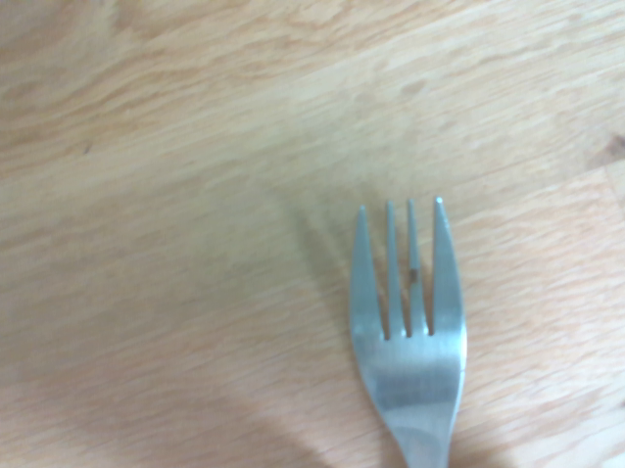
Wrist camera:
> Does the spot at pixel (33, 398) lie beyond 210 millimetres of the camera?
no
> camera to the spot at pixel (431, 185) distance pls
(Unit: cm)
15.3 centimetres
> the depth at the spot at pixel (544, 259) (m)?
0.152 metres
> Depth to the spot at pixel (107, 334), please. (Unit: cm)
15.2 centimetres
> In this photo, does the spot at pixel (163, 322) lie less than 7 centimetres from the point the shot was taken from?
no
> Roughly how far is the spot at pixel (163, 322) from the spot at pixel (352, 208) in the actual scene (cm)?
5.7 centimetres
